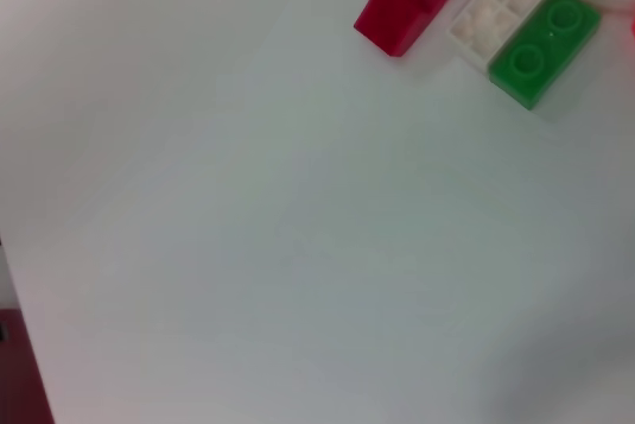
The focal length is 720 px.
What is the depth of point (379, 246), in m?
0.22
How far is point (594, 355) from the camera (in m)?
0.20
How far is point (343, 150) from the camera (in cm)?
22.2
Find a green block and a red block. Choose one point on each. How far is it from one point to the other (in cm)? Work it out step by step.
Green block: pixel (540, 51), depth ≈ 20.4 cm
Red block: pixel (400, 10), depth ≈ 21.3 cm
Offset across the image ≈ 4.2 cm
Depth offset = 21.3 − 20.4 = 0.9 cm
Total distance = √(offset across the image² + depth offset²) = √(4.2² + 0.9²) = 4.3 cm
